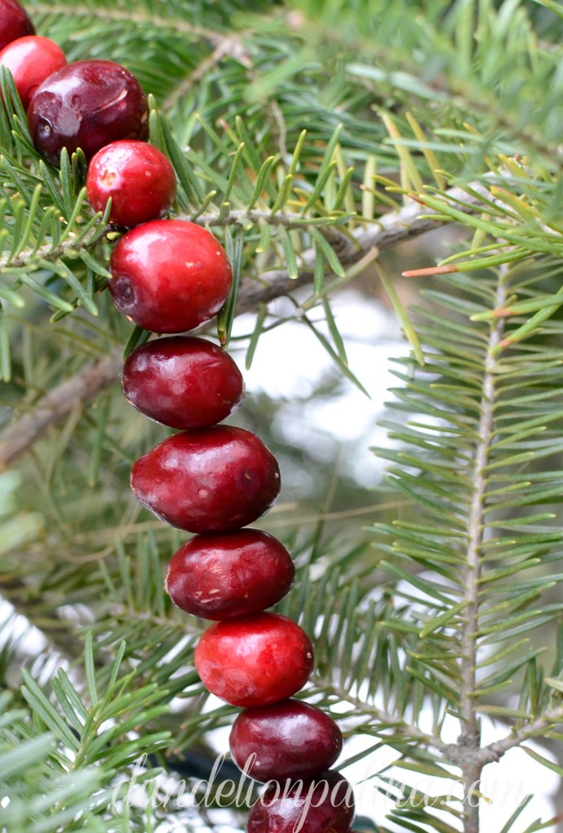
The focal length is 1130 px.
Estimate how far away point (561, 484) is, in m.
0.174
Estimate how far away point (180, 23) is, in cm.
21.3
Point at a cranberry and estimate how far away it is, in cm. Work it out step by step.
Pixel: (207, 479)
Edges: (131, 482), (279, 476)
Size in the image = √((279 - 131)² + (482 - 476)²) = 148 px
Real size ≈ 2.0 cm
Distance from the camera = focal length · real size / size in the image = 1130 · 2.0 / 148 = 15.3 cm
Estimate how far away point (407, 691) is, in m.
0.181
